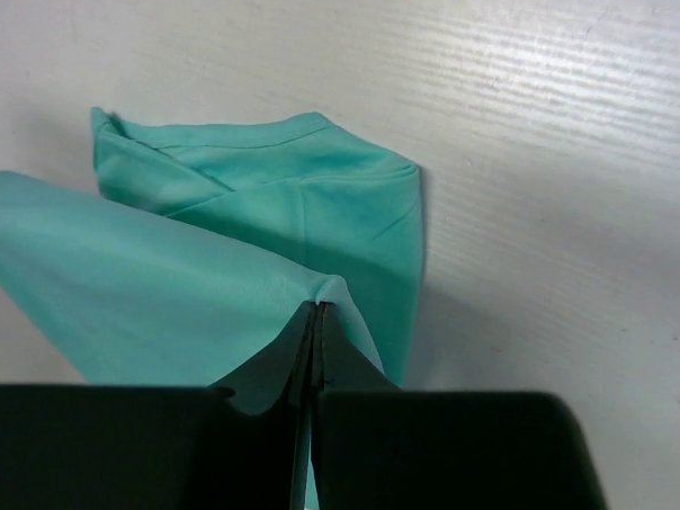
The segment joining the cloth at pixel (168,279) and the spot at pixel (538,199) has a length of 16.6cm.
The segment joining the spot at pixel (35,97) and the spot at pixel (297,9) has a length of 23.2cm.
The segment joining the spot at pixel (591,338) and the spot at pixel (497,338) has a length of 4.1cm.
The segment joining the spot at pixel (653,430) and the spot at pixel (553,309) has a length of 6.9cm.
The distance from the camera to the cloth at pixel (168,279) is 18.7cm.
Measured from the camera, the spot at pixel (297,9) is 22.6cm away.
